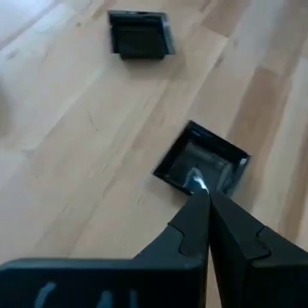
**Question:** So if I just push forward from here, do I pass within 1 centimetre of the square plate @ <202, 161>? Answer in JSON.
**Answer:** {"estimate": false}

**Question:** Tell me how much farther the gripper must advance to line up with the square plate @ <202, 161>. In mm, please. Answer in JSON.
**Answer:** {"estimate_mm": 125}

